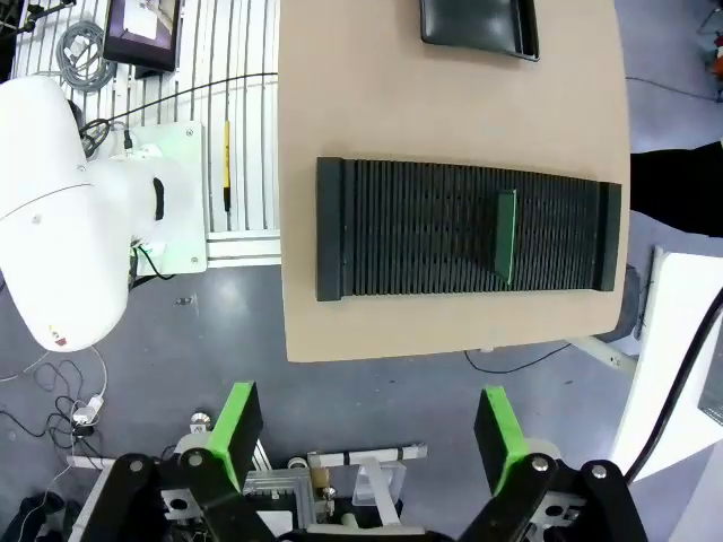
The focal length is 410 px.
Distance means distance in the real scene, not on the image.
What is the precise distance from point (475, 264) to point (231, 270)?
104.4cm

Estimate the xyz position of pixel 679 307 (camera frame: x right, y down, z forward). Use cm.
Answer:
(69.8, 5.4, 69.1)

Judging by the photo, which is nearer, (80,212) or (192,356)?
(80,212)

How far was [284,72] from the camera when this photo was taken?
0.475 m

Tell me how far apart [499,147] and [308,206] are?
0.289 m

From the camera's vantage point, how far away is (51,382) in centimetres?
133.7

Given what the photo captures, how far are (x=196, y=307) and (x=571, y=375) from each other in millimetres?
1702

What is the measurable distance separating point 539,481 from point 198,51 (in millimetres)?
720

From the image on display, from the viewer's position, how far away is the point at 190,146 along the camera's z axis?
1.929ft

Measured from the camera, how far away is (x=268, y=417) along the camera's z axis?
1530 mm

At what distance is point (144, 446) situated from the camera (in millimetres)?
1464

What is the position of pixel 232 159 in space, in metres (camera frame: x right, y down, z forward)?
(-0.209, -0.200, 0.615)

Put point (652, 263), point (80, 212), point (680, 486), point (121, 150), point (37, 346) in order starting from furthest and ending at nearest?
point (680, 486) → point (652, 263) → point (37, 346) → point (121, 150) → point (80, 212)

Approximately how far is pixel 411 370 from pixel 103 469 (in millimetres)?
1455

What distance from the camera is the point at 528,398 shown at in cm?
174.1

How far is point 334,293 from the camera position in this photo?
50.0 centimetres

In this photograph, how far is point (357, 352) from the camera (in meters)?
0.574

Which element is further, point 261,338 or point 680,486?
point 680,486

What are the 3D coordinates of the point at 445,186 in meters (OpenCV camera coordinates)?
(0.113, -0.128, 0.523)

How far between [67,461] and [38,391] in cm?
36.9

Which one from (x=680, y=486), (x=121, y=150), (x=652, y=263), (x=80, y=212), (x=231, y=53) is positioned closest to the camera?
(x=80, y=212)

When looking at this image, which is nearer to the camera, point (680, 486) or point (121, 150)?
point (121, 150)

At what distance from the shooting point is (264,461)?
1.460 metres
